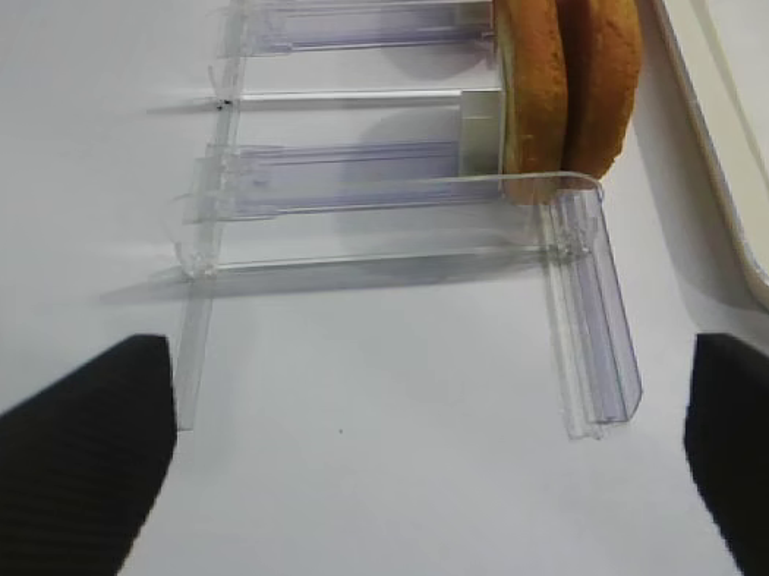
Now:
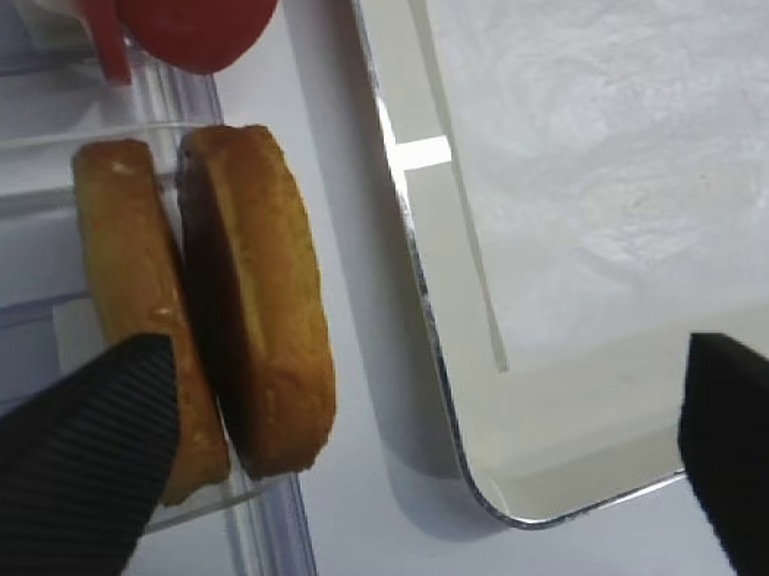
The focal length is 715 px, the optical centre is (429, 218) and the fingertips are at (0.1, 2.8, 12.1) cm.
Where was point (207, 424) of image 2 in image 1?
[557, 60]
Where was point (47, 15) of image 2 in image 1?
out of view
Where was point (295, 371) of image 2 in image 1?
[616, 23]
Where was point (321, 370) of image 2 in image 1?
[632, 29]
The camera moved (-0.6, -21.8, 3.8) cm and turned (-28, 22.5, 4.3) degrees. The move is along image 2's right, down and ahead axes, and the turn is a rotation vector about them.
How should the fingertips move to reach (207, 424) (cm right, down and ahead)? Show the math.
Same point in image 1: (557, 60)
Lens distortion: small
Without the rotation = (557, 60) rotated by (28, -22.5, -4.3) degrees = (229, -402)
Shift in y = -402 − 424 = -826 px
Pixels from centre = -402 − 218 = -620 px
Depth = (focal length × move down − pixels from centre × move ahead) ÷ shift = (715 × (-21.8) − (-620) × 3.8) ÷ (-826) = (-15587 − (-2356)) ÷ (-826) = -13231 ÷ (-826) = 16.0 cm
Right of the camera = (x − centre x) × depth ÷ focal length = (207 − 429) × 16.0 ÷ 715 = -5.0 cm
Down from the camera = (y − centre y) × depth ÷ focal length = (424 − 218) × 16.0 ÷ 715 = 4.6 cm
From the fingertips = (right, down, depth) − fingertips = (-5.0, 4.6, 16.0) − (0.1, 2.8, 12.1) = (-5.1, 1.8, 3.9) cm
If I closed now, would that point be between the fingertips? no
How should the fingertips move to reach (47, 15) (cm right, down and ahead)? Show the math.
Same point in image 1: out of view, so can't triangulate
Depth by eye ≈ 21.0 cm
Right of the camera = (x − centre x) × depth ÷ focal length = (47 − 429) × 21.0 ÷ 715 = -11.2 cm
Down from the camera = (y − centre y) × depth ÷ focal length = (15 − 218) × 21.0 ÷ 715 = -6.0 cm
From the fingertips = (right, down, depth) − fingertips = (-11.2, -6.0, 21.0) − (0.1, 2.8, 12.1) = (-11.3, -8.8, 8.9) cm
If I closed now, would that point be between the fingertips? no
